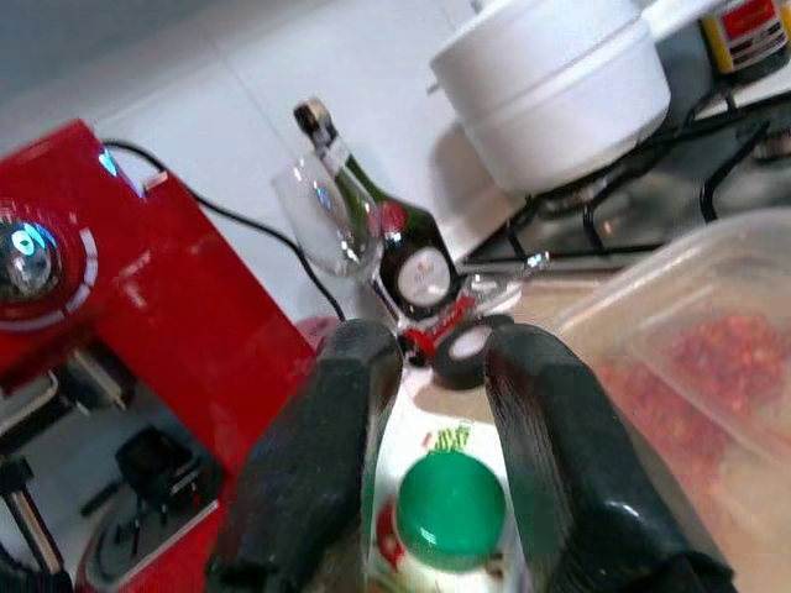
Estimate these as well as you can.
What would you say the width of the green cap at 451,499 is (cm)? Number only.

3

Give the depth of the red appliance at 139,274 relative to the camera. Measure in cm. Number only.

30

